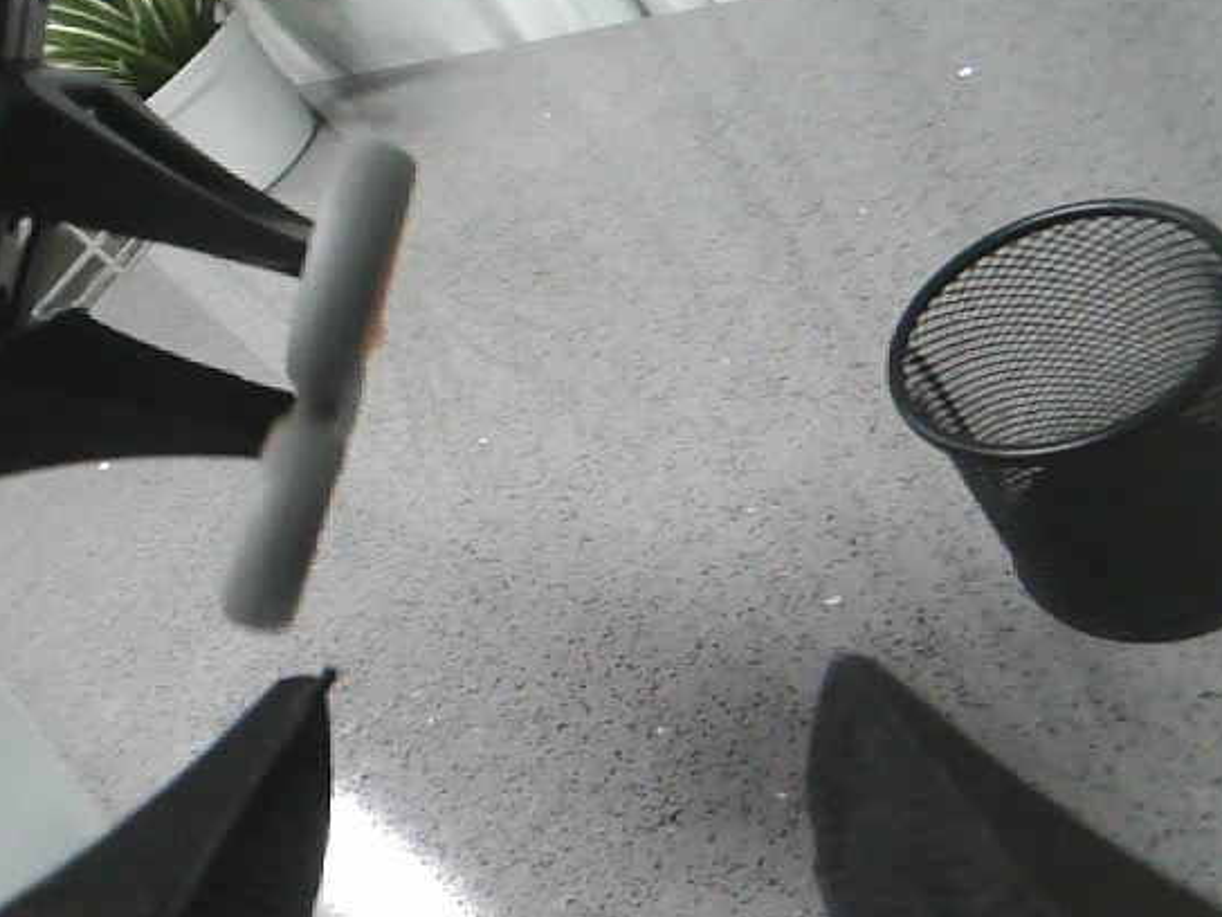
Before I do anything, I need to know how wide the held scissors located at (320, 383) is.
0.4 inches
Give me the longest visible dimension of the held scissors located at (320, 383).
2.9 inches
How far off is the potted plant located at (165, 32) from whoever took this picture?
38.4 inches
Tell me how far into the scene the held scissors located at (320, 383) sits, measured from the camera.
6.4 inches
